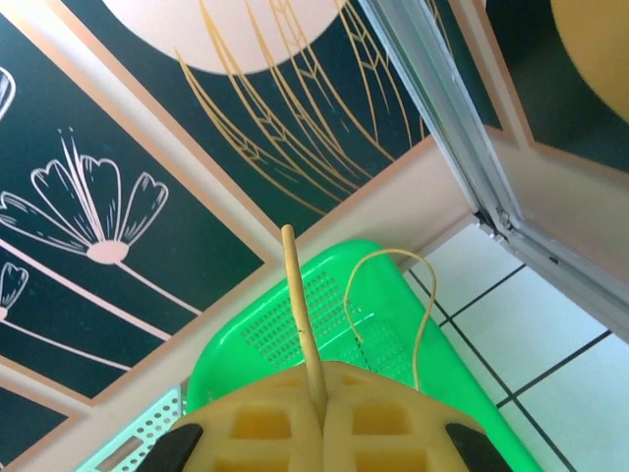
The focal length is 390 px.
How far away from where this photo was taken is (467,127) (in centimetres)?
41.8

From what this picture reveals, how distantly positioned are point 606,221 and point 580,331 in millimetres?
97

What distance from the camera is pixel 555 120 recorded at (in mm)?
300

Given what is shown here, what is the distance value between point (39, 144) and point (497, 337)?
472mm

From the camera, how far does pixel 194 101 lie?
1.237ft

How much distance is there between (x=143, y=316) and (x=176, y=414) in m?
0.132

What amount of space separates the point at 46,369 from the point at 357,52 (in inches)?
20.63

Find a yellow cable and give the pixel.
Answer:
(298, 295)

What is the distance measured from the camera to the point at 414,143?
0.452m

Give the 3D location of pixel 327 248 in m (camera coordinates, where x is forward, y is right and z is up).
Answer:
(0.445, 0.015, -0.009)

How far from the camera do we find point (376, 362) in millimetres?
418

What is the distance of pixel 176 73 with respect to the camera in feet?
1.188

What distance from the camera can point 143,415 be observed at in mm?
479

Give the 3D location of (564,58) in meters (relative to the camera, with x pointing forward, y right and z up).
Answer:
(0.250, 0.163, 0.118)

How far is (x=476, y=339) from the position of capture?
1.235ft

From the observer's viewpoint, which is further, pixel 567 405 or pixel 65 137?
pixel 65 137

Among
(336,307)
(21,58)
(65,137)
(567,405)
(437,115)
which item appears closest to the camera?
(567,405)

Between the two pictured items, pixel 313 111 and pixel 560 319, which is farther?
pixel 313 111
